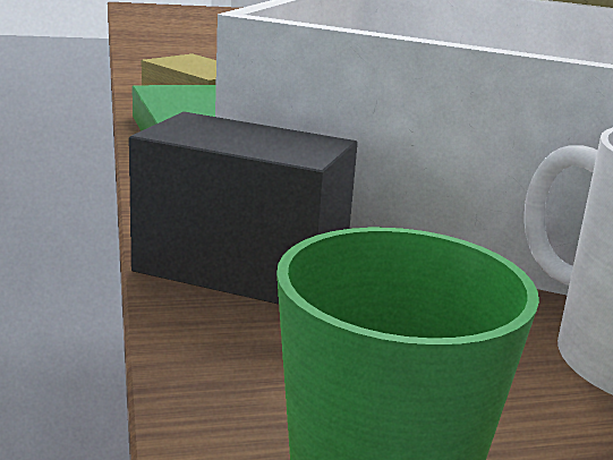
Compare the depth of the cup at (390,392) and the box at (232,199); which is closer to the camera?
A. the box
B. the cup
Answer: B
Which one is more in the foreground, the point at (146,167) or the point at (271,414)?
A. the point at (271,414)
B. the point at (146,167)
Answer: A
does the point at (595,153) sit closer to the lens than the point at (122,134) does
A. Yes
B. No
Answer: A
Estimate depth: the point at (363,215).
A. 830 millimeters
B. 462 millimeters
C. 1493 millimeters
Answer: B
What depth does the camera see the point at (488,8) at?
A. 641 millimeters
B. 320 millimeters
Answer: A
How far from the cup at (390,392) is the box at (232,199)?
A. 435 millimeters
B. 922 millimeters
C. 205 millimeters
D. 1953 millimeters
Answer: C
